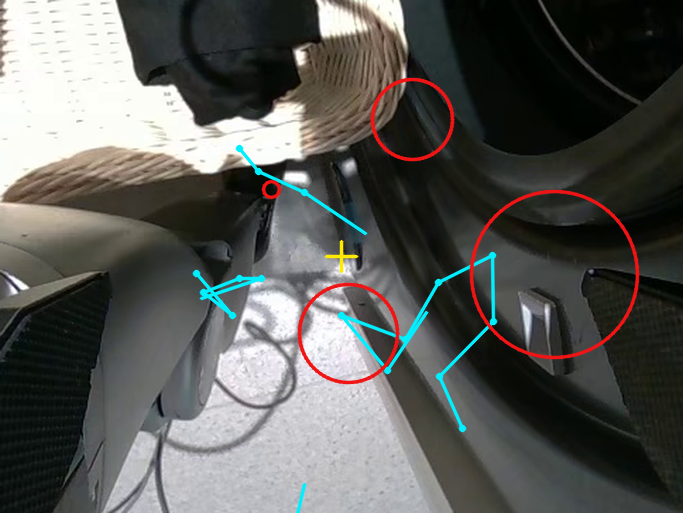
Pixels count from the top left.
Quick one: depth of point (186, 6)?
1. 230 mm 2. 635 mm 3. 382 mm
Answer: 1
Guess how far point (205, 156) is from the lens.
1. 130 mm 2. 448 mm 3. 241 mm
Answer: 3
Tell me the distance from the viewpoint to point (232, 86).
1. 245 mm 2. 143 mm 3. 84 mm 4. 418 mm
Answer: 1
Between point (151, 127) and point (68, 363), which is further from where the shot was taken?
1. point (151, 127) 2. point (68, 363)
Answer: 1
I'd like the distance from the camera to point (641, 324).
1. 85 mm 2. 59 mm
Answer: 1
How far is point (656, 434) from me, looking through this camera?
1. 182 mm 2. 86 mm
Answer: 2
